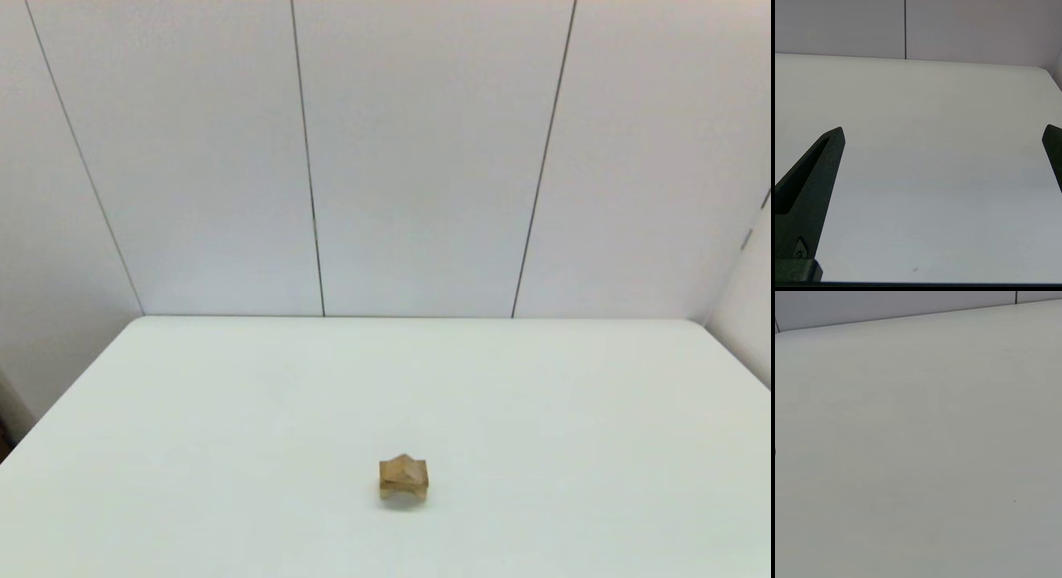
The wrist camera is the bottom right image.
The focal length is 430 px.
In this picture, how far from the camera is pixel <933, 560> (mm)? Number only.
344
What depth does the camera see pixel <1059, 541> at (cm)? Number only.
34.7
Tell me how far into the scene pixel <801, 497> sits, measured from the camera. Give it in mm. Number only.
416
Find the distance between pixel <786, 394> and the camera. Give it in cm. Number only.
57.1
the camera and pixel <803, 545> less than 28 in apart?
yes
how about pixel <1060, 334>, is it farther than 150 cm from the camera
no
